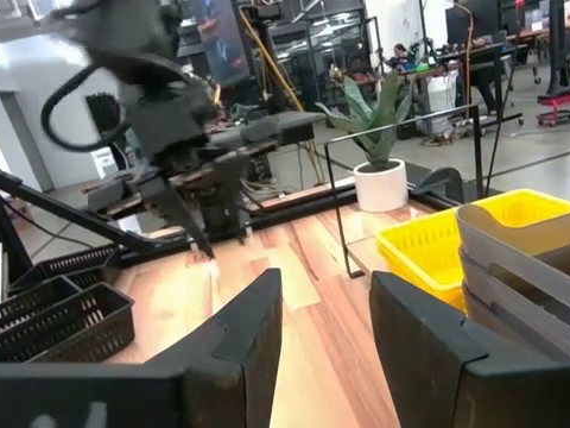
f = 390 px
Input: Can you tell how far the spot at pixel 407,20 is from the camera, in cm? No need to be exact. Don't use digits.
Output: Four hundred three centimetres.
Input: how much further is the spot at pixel 14,23 than the spot at pixel 468,331 from the cam
[cm] No need to be exact. Don't use digits.
Output: Four hundred nine centimetres.
Input: Please report the distance between the lens and the spot at pixel 285,344. [cm] No need to be exact. Don't use digits.
Output: Forty centimetres.
Input: Check whether the distance from the camera to the spot at pixel 265,352 exceeds 11 centimetres. True or false?
Output: False.
Input: Say the depth of the spot at pixel 406,410. [cm] No need to be exact. Don't use digits.
Output: Eight centimetres.
